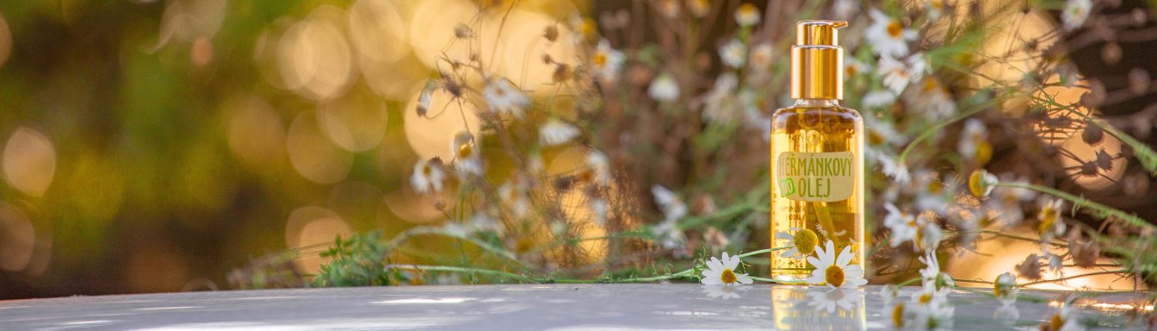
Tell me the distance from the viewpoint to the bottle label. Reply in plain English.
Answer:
The bottle label sits about 86.2 centimetres away.
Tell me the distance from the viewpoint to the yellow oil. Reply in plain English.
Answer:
The yellow oil sits about 87.0 centimetres away.
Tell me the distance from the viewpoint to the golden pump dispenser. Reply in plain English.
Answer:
The golden pump dispenser sits about 86.3 centimetres away.
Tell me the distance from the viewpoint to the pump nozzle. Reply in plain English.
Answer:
The pump nozzle sits about 87.5 centimetres away.
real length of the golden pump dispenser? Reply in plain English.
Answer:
I'd put the golden pump dispenser at 13.1 centimetres.
